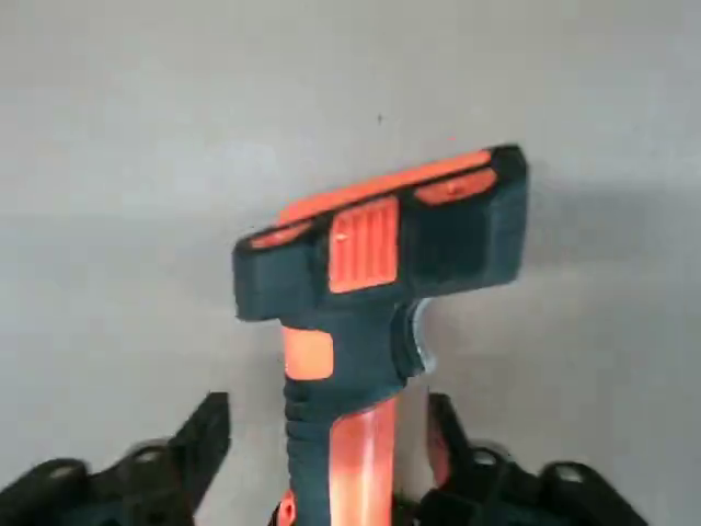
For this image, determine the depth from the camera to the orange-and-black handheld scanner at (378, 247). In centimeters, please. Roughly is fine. 13 centimeters
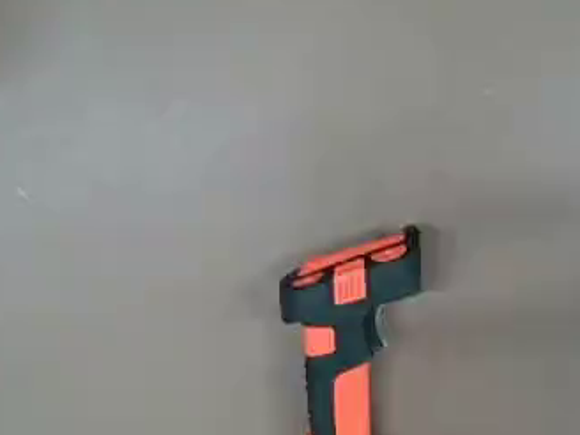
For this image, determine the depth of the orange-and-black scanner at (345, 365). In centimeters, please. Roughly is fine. 47 centimeters
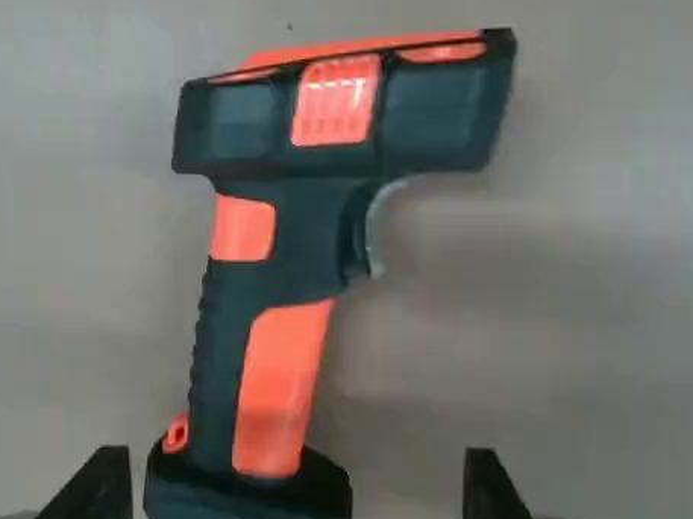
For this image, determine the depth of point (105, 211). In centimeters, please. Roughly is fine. 23 centimeters
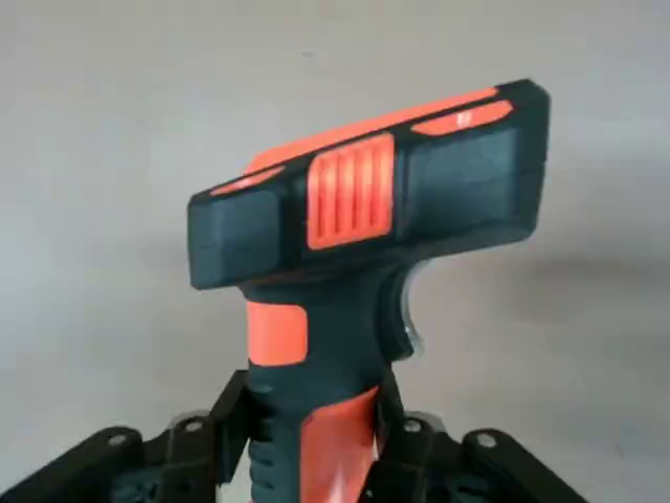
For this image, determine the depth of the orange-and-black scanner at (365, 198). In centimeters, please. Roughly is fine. 9 centimeters
